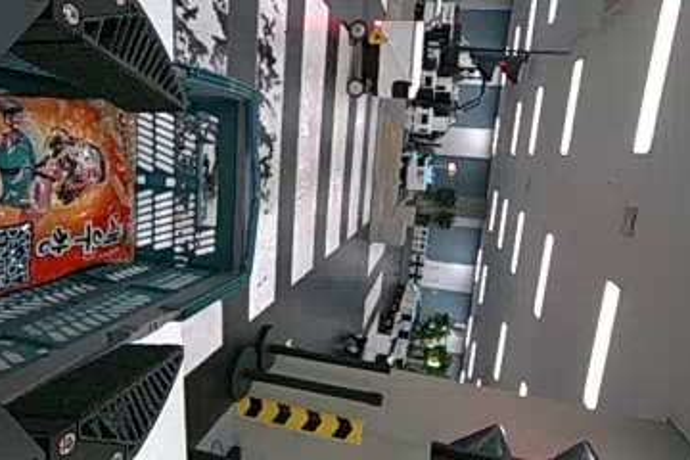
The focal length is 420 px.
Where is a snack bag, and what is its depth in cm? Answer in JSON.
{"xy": [64, 140], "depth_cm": 33.7}
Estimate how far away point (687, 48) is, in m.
3.00
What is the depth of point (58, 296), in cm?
34.6
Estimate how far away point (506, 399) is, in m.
2.82
